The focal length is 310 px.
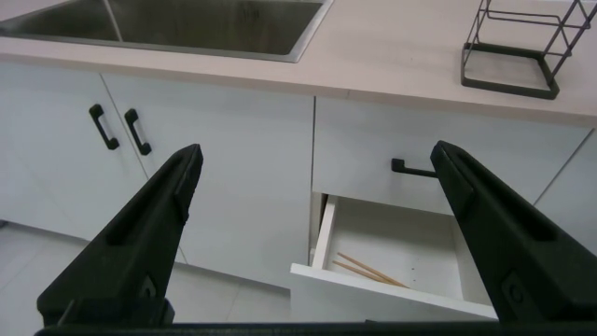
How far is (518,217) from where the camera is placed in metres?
0.089

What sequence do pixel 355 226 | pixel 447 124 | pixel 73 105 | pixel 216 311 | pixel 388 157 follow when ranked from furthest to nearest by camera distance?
pixel 216 311 → pixel 355 226 → pixel 73 105 → pixel 388 157 → pixel 447 124

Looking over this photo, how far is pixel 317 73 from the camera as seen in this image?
47.1 cm

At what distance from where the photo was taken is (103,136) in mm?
618

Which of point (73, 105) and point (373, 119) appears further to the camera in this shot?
point (73, 105)

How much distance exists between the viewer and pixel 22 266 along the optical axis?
1.065m

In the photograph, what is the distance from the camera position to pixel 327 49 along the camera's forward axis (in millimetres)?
552

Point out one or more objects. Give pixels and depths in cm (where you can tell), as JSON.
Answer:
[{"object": "drawer", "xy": [392, 261], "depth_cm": 69.5}, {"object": "chopsticks", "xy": [373, 273]}]

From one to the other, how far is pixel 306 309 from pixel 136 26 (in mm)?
949

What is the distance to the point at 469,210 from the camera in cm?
10.7

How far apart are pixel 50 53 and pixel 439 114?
0.667 meters

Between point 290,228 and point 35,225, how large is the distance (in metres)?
0.947

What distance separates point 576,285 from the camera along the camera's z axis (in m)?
0.068

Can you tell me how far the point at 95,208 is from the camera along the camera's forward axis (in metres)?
0.861

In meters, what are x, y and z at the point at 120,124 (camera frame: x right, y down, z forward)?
(-0.356, -0.096, 0.614)

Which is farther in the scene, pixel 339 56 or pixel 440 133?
pixel 339 56

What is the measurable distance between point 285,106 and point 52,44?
0.475 meters

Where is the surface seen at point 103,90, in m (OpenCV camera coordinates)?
(-0.361, -0.153, 0.565)
